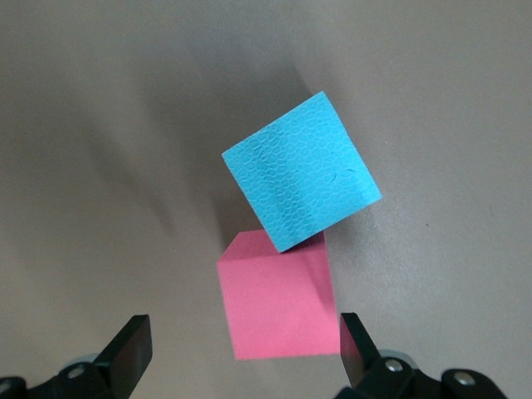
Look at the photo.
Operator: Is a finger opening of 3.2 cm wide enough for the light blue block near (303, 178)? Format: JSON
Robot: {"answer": false}
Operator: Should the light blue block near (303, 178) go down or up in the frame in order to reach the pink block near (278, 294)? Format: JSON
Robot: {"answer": "down"}
